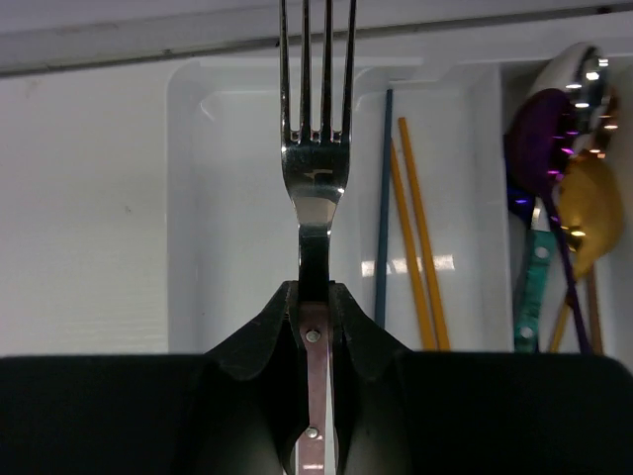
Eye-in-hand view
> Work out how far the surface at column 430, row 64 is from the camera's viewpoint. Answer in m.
~0.215 m
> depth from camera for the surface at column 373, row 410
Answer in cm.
~4.8 cm
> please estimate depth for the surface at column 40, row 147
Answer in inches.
~9.6 in
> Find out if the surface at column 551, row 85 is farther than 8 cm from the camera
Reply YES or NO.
YES
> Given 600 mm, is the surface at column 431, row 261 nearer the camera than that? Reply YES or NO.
YES
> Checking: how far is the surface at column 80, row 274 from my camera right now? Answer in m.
~0.242 m
